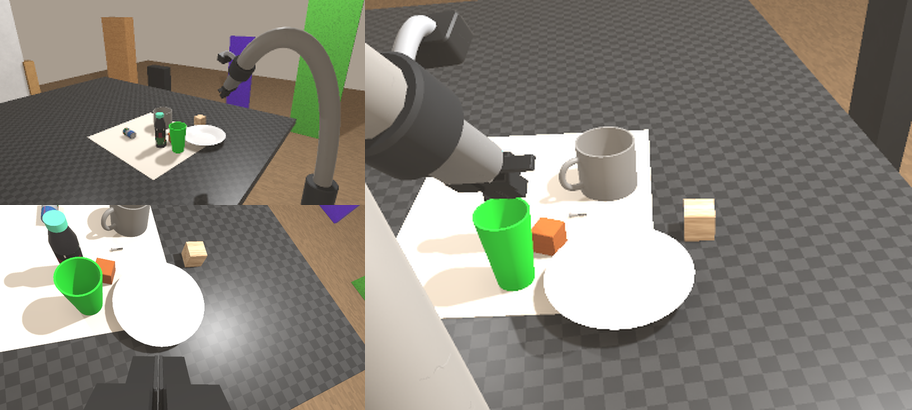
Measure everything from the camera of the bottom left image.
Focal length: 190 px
The sideways correction needed to align the end effector with the cup at (81, 282) is 14.1 centimetres left.
To face the cube at (106, 270) head-on, the hand should translate 10.2 centimetres left and 4.2 centimetres up.
In the pointing direction, the distance still to close between the jaws and the mug at (126, 216) is 33.5 centimetres.
The planar move that aligns the end effector with the bolt at (116, 248) is 9.8 centimetres left and 8.4 centimetres up.
